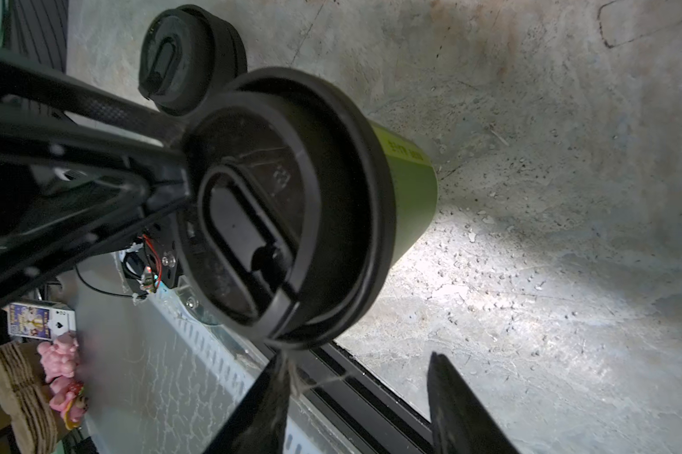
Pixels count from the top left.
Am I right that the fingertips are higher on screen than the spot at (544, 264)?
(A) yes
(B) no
(B)
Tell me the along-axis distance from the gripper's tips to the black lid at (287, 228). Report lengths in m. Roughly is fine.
0.01 metres
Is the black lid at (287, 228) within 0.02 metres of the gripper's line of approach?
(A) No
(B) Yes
(A)
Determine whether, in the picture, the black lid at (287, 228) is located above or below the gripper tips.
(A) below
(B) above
(B)
